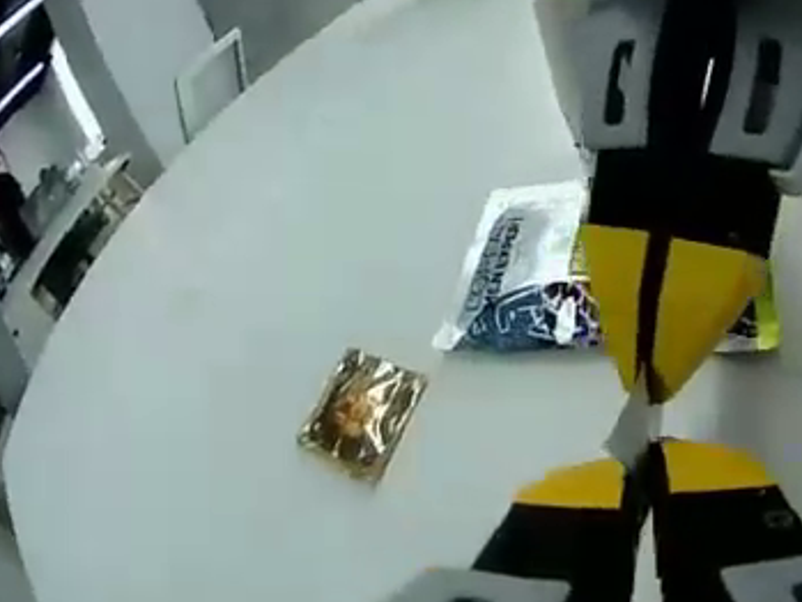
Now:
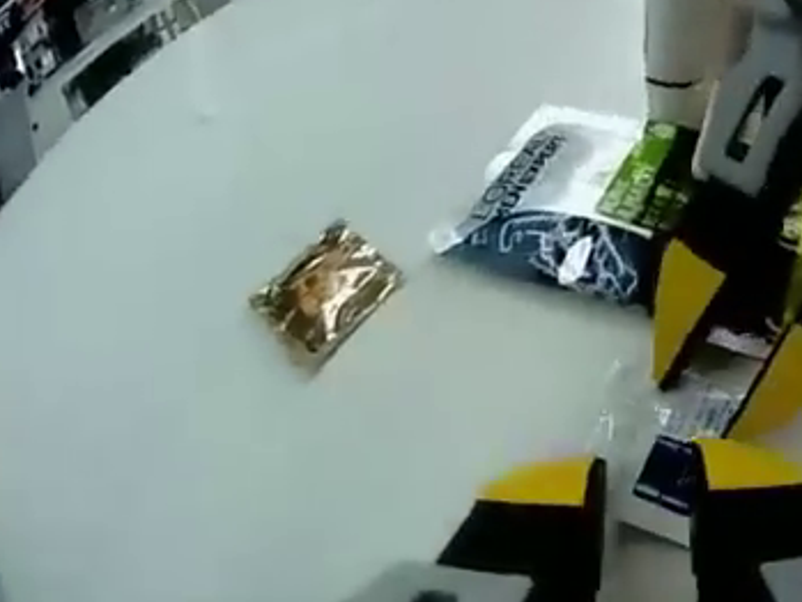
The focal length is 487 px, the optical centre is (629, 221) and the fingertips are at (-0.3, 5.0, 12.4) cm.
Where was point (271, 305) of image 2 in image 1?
[318, 438]
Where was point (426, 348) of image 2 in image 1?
[468, 432]
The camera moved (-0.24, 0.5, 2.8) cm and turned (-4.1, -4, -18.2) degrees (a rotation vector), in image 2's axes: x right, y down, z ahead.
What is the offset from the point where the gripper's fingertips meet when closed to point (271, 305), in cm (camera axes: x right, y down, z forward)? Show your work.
Match in image 1: (318, 438)
Lens distortion: too large to triangulate
Depth by eye ≈ 17.5 cm
Right of the camera ≈ -16.3 cm
Down from the camera ≈ 3.9 cm
Offset = (right, down, depth) - fingertips = (-16.3, 3.9, 17.5) - (-0.3, 5.0, 12.4) = (-16.0, -1.1, 5.1) cm
Is that point where the fingertips would close? no
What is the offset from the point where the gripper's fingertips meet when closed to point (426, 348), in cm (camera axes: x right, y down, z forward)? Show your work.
Match in image 1: (468, 432)
Lens distortion: too large to triangulate
Depth by eye ≈ 16.5 cm
Right of the camera ≈ -7.5 cm
Down from the camera ≈ 4.7 cm
Offset = (right, down, depth) - fingertips = (-7.5, 4.7, 16.5) - (-0.3, 5.0, 12.4) = (-7.2, -0.3, 4.1) cm
Is that point where the fingertips would close? no
